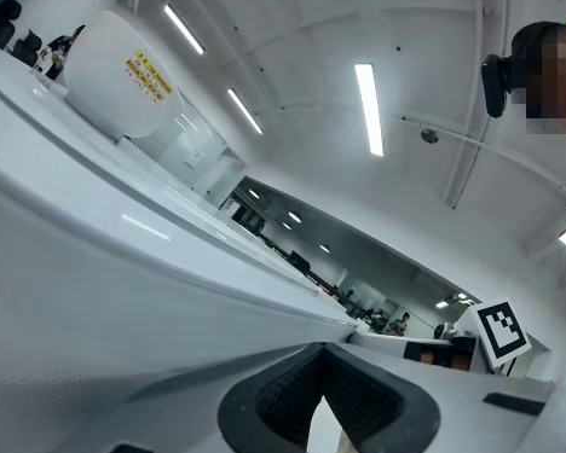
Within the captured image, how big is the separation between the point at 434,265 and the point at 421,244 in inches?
16.02

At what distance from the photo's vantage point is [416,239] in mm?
2484

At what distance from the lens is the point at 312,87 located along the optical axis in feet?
10.268

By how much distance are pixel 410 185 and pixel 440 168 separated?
27.29 inches

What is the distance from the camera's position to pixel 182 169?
14.773 ft

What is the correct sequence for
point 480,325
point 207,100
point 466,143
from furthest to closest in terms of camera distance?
1. point 207,100
2. point 466,143
3. point 480,325

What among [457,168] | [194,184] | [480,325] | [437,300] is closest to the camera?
[480,325]

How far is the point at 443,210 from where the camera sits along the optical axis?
238.7 centimetres

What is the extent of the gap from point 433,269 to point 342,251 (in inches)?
101.74

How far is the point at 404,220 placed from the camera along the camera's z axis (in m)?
2.714

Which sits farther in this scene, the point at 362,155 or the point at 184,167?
the point at 184,167

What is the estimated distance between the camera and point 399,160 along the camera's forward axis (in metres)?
2.791

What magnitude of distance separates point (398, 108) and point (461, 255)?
2496mm

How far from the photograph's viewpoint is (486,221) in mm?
1887

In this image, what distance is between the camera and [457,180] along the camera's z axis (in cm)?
193.0

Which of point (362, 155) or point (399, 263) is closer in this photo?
point (362, 155)

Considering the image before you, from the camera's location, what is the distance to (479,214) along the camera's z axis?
1987 millimetres

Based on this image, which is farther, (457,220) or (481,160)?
(457,220)

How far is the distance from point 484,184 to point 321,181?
307.9cm

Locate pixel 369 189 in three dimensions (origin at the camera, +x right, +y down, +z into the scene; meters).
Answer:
(1.653, -0.778, 3.297)

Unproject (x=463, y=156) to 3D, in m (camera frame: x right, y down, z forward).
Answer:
(2.264, -1.039, 1.627)

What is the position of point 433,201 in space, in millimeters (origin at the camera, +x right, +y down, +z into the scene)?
(2586, -543, 2534)

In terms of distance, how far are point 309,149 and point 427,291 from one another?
4825 millimetres
